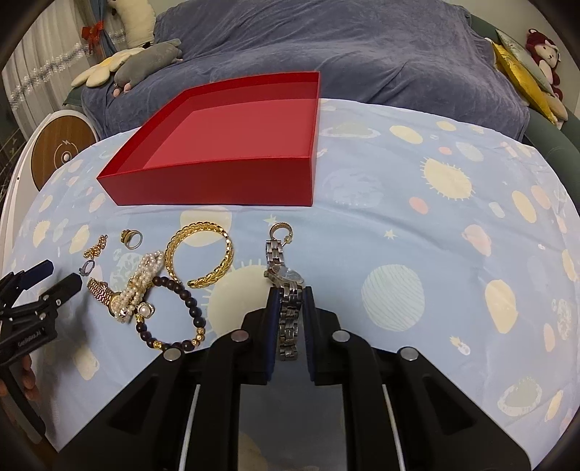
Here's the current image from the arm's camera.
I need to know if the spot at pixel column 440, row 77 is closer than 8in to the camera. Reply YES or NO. NO
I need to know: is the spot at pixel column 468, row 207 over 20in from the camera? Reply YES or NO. NO
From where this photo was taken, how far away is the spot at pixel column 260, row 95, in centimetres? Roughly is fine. Estimated at 32cm.
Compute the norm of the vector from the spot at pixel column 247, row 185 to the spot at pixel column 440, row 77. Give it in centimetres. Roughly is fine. That's roughly 87cm.
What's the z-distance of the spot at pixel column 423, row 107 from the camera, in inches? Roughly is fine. The depth is 23in.
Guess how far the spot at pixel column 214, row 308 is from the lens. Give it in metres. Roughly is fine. About 0.14m from the camera.
